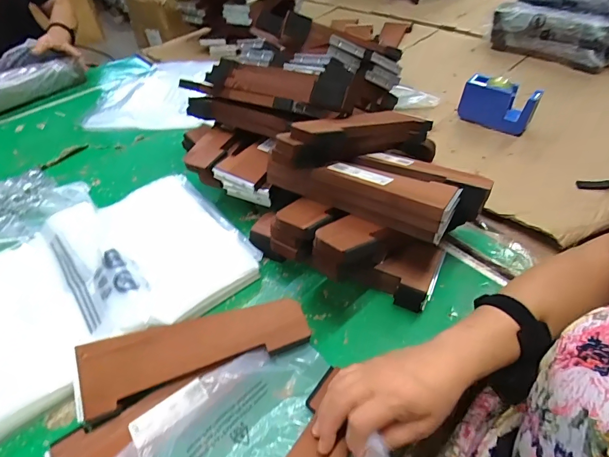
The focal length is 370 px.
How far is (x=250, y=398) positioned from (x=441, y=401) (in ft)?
0.626

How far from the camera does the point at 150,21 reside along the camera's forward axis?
1.145 m

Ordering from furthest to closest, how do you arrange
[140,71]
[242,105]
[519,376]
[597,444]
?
[140,71] > [242,105] > [519,376] > [597,444]

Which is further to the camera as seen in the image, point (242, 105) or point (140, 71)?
point (140, 71)

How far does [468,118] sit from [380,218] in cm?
46.8

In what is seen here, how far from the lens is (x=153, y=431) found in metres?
0.370

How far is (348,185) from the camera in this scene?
1.463 feet

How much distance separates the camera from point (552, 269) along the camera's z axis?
399 mm

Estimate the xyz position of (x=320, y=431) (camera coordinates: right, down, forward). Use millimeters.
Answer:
(15, 190, 349)

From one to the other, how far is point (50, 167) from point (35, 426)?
506 millimetres

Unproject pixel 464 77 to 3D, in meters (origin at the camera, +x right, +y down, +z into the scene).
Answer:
(0.408, -0.384, 0.960)

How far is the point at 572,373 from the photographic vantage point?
0.264 m

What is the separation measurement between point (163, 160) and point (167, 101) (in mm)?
231

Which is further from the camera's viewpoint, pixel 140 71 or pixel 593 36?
pixel 140 71

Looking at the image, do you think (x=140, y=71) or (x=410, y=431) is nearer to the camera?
(x=410, y=431)

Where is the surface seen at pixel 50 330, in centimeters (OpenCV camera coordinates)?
(-31.2, 12.5, 45.4)

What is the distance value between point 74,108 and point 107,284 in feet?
2.072

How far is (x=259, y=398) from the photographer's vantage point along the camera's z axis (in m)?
0.396

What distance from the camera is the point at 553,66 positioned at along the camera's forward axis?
35.16 inches

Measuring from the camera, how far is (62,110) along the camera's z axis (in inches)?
34.33

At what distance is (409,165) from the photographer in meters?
0.508

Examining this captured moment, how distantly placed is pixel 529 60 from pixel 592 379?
92.3cm

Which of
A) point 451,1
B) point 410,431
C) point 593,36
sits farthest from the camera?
point 451,1
